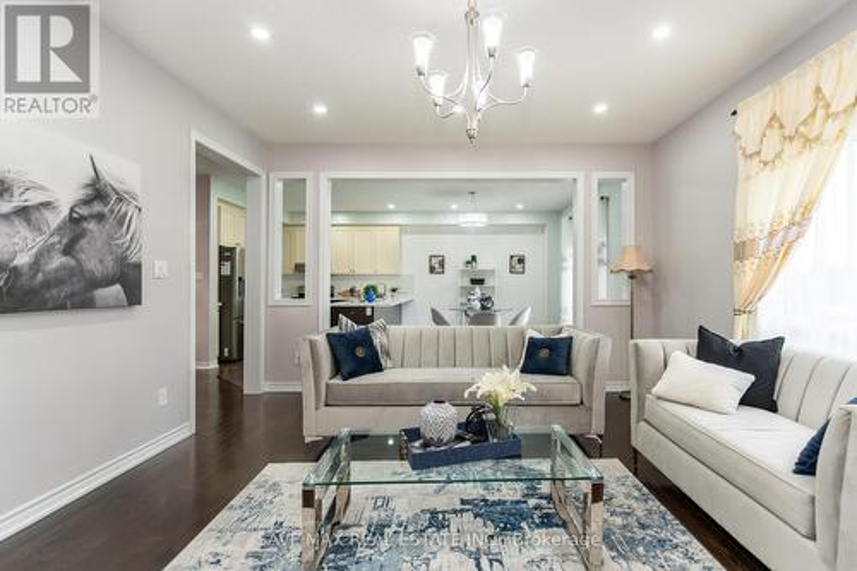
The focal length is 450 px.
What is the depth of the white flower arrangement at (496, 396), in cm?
227.5
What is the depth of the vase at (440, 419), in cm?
223.0
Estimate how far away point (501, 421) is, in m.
2.289
